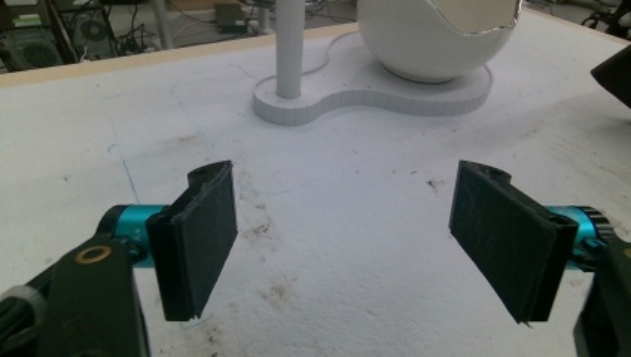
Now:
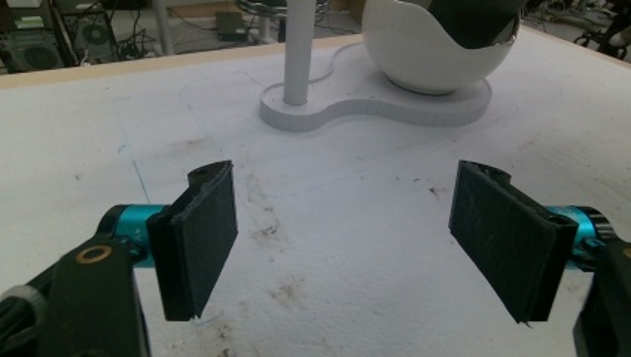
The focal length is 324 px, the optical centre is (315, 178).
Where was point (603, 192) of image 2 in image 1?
[609, 181]
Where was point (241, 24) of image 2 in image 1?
[241, 15]
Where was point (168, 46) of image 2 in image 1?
[168, 41]
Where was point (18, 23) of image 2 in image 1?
[16, 21]
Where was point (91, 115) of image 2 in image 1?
[81, 114]
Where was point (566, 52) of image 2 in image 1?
[572, 35]
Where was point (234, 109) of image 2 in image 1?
[226, 103]
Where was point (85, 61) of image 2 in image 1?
[85, 58]
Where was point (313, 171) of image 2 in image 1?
[307, 166]
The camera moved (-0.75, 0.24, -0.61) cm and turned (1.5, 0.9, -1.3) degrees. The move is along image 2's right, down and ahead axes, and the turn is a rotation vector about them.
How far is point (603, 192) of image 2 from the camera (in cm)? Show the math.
Match in image 1: (609, 181)
Lens distortion: small
Corrected for the turn = (609, 181) rotated by (-1.5, -0.9, 1.3) degrees = (600, 196)
Shift in y = 196 - 192 = 4 px, too small to triangulate
Estimated depth ≈ 24.8 cm
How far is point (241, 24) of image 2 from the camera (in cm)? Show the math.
Match in image 1: (241, 15)
Lens distortion: small
Corrected for the turn = (241, 15) rotated by (-1.5, -0.9, 1.3) degrees = (240, 23)
Shift in x = 240 - 241 = -1 px, too small to triangulate
Estimated depth ≈ 211.1 cm
